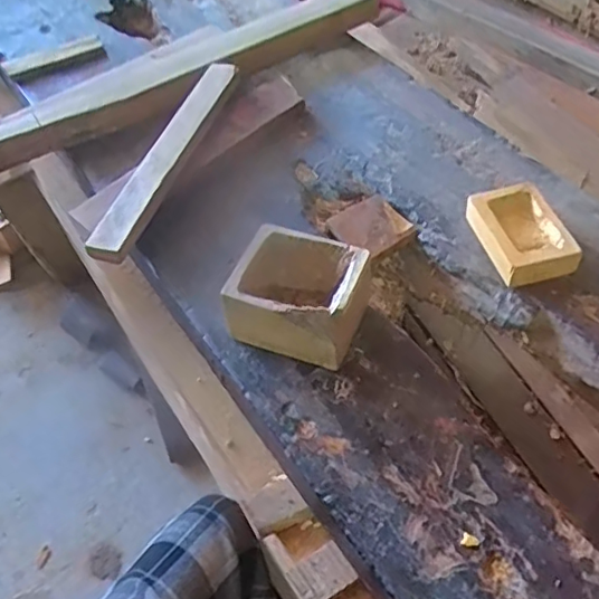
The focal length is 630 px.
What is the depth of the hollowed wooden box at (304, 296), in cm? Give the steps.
Edge pixels: (230, 274), (364, 315)
Actual size ≈ 11.3 cm
Apparent size = sqrt((364 - 230)^2 + (315 - 274)^2) = 140 px
Depth = focal length * actual size / apparent size = 630 * 11.3 / 140 = 50.9 cm
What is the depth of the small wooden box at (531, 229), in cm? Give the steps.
Edge pixels: (495, 189), (551, 279)
Actual size ≈ 9.5 cm
Apparent size = sqrt((551 - 495)^2 + (279 - 189)^2) = 106 px
Depth = focal length * actual size / apparent size = 630 * 9.5 / 106 = 56.5 cm
